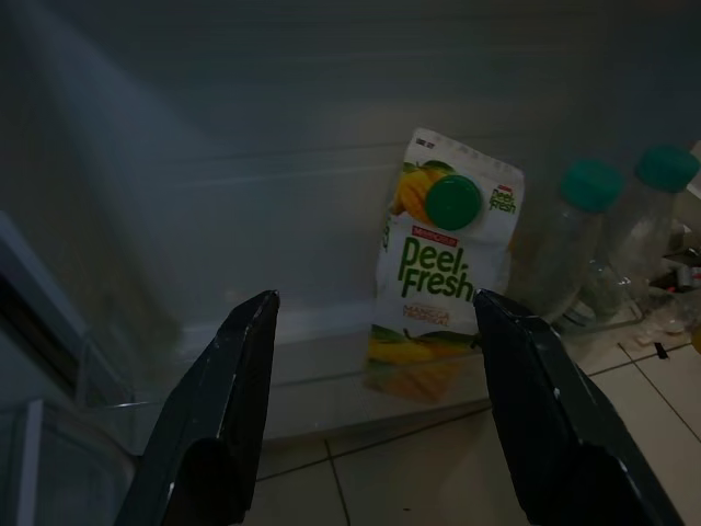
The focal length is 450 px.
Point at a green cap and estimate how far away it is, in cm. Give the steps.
Position in the image: (665, 169)
Opposite edges: (654, 188), (680, 148)
Size in the image = √((680 − 654)² + (188 − 148)²) = 48 px
Real size ≈ 2.5 cm
Distance from the camera = focal length × real size / size in the image = 450 × 2.5 / 48 = 23.4 cm
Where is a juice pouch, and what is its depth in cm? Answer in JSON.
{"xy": [454, 210], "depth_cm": 21.0}
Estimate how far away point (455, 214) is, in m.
0.21
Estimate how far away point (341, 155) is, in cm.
27.1
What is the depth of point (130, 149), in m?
0.24
